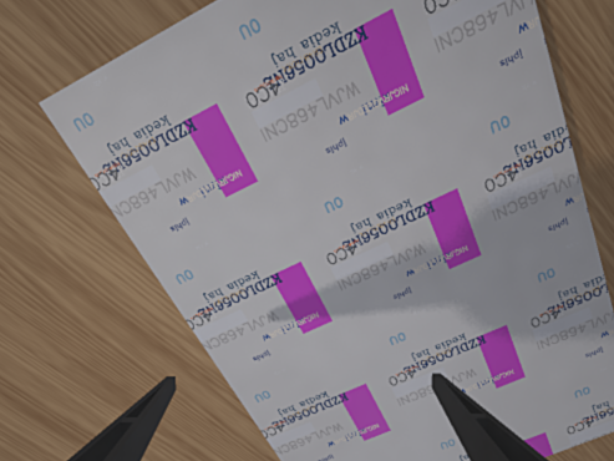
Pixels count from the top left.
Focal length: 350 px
Okay, how far behind the spot at 280,90 does the spot at 472,300 sit, in centimeters? Answer in JSON.
Answer: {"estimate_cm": 2.7}
Okay, how far behind the spot at 198,84 does the spot at 236,272 sit, in centimeters? Answer in JSON.
Answer: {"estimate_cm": 2.1}
distance from camera to the spot at 65,121, in centimeters? Answer in JSON.
Answer: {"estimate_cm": 12.6}
Length of the straight line joining the book at 366,211 and the spot at 212,329, in centimeters? Answer in JSON.
Answer: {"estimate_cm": 8.3}
Next, the distance between the spot at 472,300 and the spot at 65,121. (in centimeters) Answer in JSON.
Answer: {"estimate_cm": 17.4}
What distance separates the book at 366,211 from the camera, in centimeters? Answer in JSON.
Answer: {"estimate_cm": 14.0}
Please determine how far apart the spot at 278,257 and the spot at 236,272 are. (in centimeters) Answer in JSON.
Answer: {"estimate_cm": 1.9}
What's the depth of the spot at 212,329 in this frame, in centimeters? Answer in JSON.
Answer: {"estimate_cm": 15.2}
